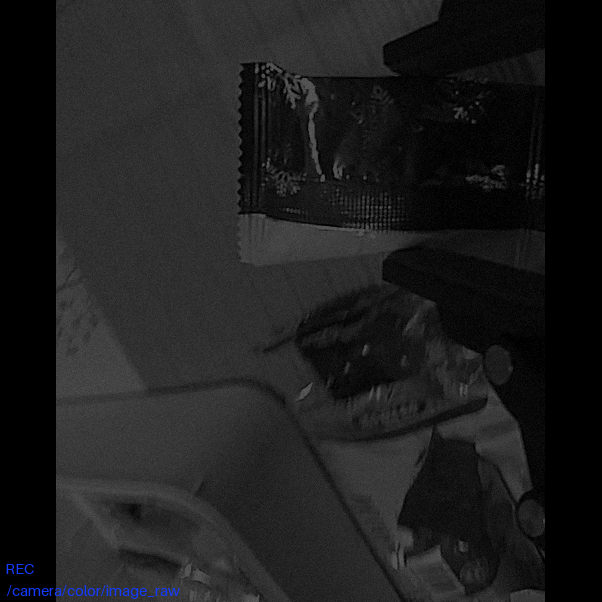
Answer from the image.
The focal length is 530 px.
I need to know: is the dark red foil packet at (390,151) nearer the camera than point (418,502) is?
Yes.
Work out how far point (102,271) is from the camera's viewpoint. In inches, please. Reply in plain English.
Roughly 10.0 inches.
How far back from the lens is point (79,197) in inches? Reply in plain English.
About 9.3 inches.
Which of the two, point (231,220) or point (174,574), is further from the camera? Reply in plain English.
The more distant is point (174,574).
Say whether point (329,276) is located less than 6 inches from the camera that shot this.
No.
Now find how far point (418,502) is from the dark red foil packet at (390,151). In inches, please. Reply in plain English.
It comes to 6.2 inches.
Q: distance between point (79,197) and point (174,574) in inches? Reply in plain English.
I get 12.1 inches.
